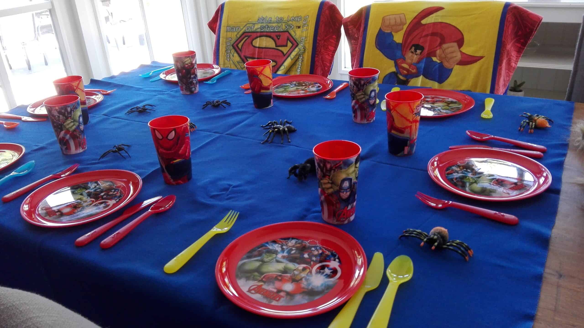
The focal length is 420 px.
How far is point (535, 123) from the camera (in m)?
1.026
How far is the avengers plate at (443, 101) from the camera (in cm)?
113.4
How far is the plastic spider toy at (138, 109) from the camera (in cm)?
122.7
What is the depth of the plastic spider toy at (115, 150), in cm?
100.9
